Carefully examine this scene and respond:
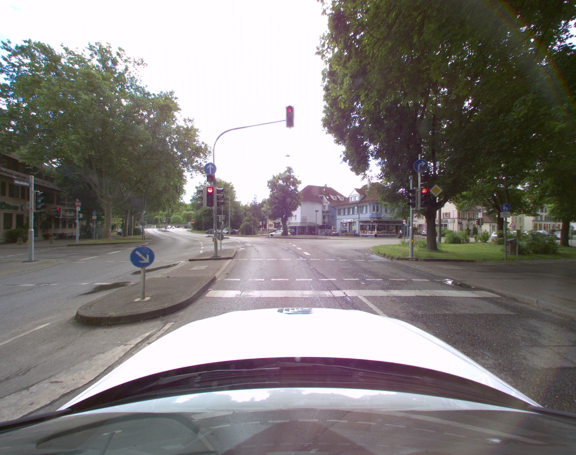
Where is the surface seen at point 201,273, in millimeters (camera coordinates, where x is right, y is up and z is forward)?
(-2968, -1519, 7036)

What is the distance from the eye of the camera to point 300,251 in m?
13.6

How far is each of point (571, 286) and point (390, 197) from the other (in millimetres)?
9781

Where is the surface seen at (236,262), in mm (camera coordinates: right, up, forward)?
(-2464, -1553, 9492)

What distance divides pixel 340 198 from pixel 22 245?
5912cm

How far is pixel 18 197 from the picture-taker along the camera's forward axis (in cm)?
2267

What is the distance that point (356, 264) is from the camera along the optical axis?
30.1 ft

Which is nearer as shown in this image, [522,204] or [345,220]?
[522,204]

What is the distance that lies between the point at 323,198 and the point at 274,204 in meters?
28.7

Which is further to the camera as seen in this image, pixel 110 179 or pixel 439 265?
pixel 110 179

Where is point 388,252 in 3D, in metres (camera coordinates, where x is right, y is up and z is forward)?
(5.59, -1.51, 12.47)

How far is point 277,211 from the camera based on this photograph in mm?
38562

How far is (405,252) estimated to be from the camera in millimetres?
13001

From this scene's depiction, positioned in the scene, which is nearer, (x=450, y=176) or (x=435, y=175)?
(x=450, y=176)

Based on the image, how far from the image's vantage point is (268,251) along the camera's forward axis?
1384 cm

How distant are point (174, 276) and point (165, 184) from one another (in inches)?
1190

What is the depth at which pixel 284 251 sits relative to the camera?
13.7 meters

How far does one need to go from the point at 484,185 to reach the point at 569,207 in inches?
221

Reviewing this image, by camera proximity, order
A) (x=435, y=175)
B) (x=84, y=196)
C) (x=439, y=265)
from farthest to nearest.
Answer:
1. (x=84, y=196)
2. (x=435, y=175)
3. (x=439, y=265)

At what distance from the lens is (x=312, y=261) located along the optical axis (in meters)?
9.74

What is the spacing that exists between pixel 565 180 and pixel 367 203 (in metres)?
30.8

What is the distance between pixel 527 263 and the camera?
10.2m

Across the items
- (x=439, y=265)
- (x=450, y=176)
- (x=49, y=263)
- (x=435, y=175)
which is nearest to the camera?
(x=439, y=265)
